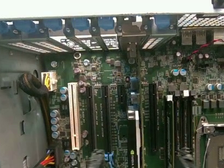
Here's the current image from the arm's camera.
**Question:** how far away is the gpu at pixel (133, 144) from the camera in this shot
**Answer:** 21.3cm.

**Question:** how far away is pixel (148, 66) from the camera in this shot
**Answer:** 27.9cm.

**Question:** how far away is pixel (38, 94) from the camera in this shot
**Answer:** 23.0cm.

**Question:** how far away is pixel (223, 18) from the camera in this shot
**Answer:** 20.3cm.

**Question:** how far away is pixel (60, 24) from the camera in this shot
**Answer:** 16.6cm.

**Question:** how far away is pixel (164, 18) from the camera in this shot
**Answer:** 15.6cm.

